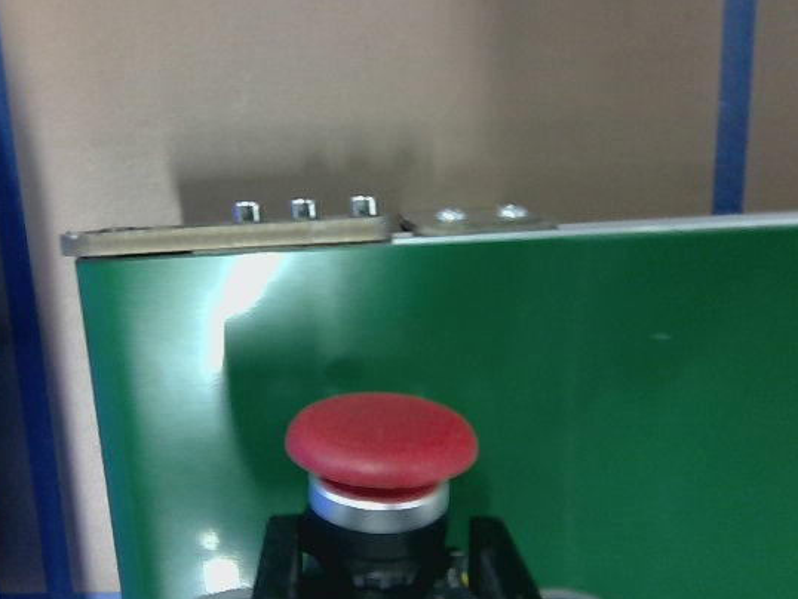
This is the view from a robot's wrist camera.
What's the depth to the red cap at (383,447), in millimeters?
134mm, roughly.
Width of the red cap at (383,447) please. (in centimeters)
Best guess: 3.9cm.
